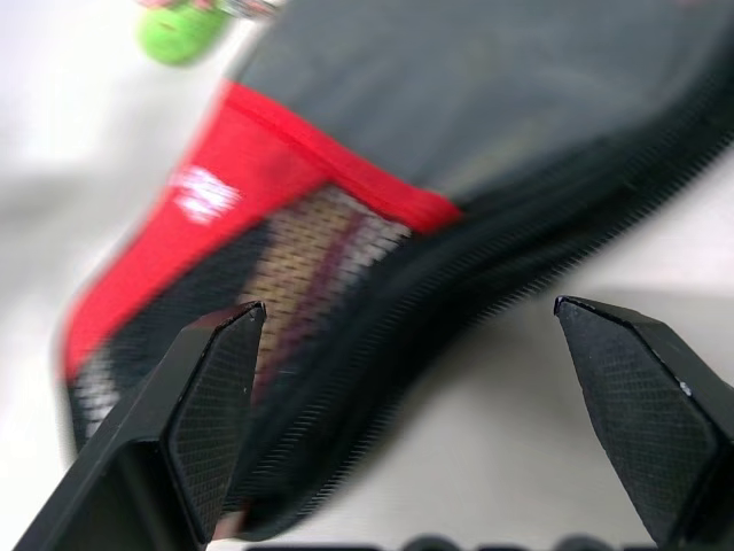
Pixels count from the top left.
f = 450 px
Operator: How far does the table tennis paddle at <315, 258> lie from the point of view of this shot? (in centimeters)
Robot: 13.7 cm
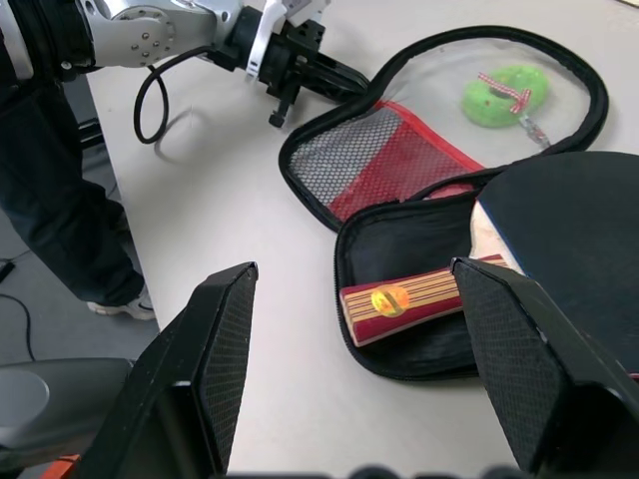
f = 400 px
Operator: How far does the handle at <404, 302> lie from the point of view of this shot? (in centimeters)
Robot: 21.5 cm
